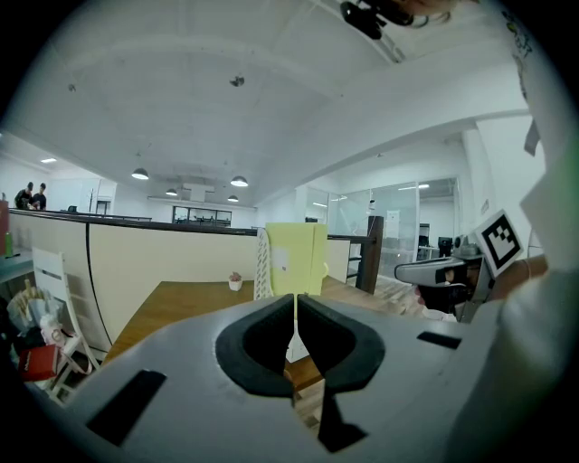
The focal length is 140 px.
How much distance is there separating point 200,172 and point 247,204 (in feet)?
7.437

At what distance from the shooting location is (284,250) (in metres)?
0.320

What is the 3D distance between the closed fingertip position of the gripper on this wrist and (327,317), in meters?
0.041

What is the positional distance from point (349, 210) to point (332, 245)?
11.321ft

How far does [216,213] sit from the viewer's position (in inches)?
201.78

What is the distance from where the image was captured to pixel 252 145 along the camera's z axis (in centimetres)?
341.7

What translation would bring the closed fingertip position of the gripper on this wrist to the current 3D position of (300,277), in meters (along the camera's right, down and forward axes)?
(0.010, 0.046, 0.167)

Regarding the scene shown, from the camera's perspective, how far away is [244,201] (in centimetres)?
539.7

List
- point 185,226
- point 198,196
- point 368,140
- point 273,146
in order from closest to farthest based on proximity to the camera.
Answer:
point 185,226
point 368,140
point 273,146
point 198,196

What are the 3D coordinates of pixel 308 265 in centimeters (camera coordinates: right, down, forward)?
(3.1, 7.0, 26.4)

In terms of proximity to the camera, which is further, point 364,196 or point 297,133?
point 364,196

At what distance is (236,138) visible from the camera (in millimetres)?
3110

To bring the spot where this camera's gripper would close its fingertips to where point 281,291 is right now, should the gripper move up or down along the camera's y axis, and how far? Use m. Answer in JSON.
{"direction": "down", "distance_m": 0.102}

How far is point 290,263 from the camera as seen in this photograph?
11.85 inches

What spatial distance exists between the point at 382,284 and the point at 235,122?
5.026 metres

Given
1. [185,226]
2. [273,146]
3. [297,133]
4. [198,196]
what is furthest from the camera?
[198,196]

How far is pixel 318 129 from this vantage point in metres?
2.403

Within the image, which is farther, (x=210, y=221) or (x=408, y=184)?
(x=210, y=221)

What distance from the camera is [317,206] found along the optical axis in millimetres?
4185

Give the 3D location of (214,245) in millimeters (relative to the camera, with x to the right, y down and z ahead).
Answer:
(-396, 79, 641)

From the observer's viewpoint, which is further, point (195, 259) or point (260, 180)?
point (260, 180)

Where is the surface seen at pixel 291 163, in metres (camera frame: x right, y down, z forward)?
(-0.014, -1.739, 3.324)

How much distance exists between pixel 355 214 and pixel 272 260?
13.249 ft

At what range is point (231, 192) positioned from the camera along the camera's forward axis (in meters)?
5.347

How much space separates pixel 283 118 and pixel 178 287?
11.355 feet

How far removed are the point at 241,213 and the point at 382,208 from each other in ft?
16.255

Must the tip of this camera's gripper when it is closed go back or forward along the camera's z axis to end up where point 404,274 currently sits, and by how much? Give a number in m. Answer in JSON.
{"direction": "forward", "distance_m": 0.046}
